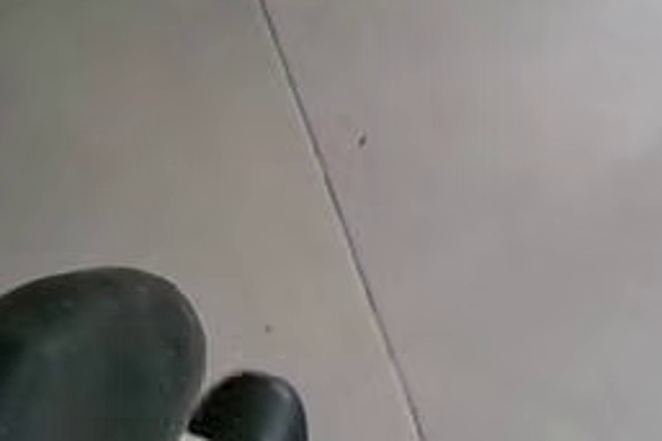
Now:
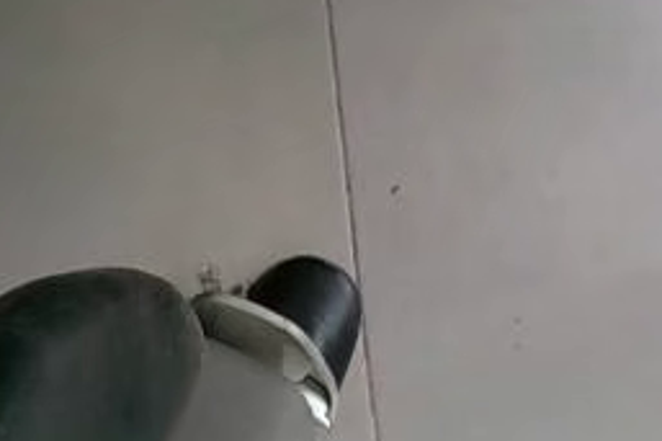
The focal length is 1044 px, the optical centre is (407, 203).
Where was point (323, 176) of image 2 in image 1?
[289, 147]
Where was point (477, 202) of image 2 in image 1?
[445, 135]
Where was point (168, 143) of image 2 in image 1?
[130, 152]
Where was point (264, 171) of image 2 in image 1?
[230, 156]
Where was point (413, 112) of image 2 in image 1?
[361, 64]
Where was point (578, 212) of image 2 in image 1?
[544, 121]
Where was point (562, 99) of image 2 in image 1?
[502, 16]
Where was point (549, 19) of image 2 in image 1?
out of view
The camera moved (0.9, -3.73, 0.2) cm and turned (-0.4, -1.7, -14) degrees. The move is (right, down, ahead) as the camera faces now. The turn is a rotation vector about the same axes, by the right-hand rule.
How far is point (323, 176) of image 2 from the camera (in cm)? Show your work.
Same point in image 1: (289, 147)
Lens distortion: small
With the camera's turn undone = (289, 147) rotated by (0.4, 1.7, 14) degrees = (338, 117)
Shift in y = 117 - 176 = -59 px
Pixels from centre = 117 - 203 = -86 px
Depth = (focal length · move down - pixels from centre · move ahead) / shift = (1044 · (-3.73) - (-86) · 0.2) / (-59) = (-3894.12 - (-17.2)) / (-59) = -3876.92 / (-59) = 65.7 cm
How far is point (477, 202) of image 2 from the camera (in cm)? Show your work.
Same point in image 1: (445, 135)
Lens distortion: small
With the camera's turn undone = (445, 135) rotated by (0.4, 1.7, 14) degrees = (492, 143)
Shift in y = 143 - 202 = -59 px
Pixels from centre = 143 - 203 = -60 px
Depth = (focal length · move down - pixels from centre · move ahead) / shift = (1044 · (-3.73) - (-60) · 0.2) / (-59) = (-3894.12 - (-12)) / (-59) = -3882.12 / (-59) = 65.8 cm
